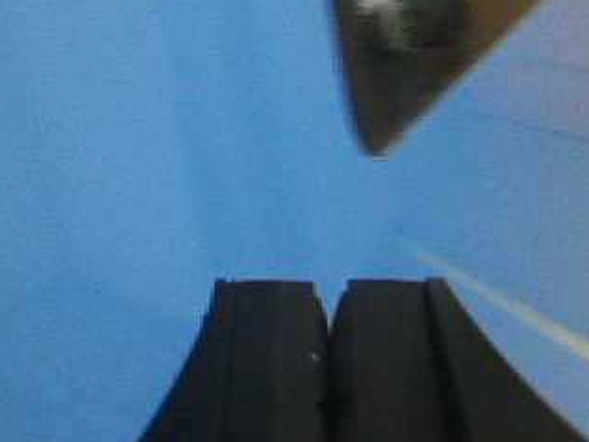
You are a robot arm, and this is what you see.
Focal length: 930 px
**Question:** Which is farther away in this picture, the spot at pixel (574, 433) or the spot at pixel (349, 273)?
**Answer:** The spot at pixel (349, 273)

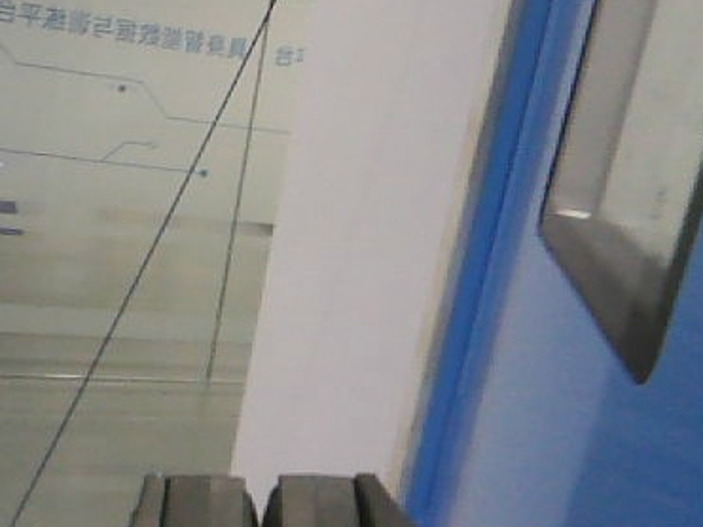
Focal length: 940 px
**Question:** Which is farther away in this picture, the spot at pixel (503, 67) or the white panel at (381, 156)?
**Answer:** The white panel at (381, 156)

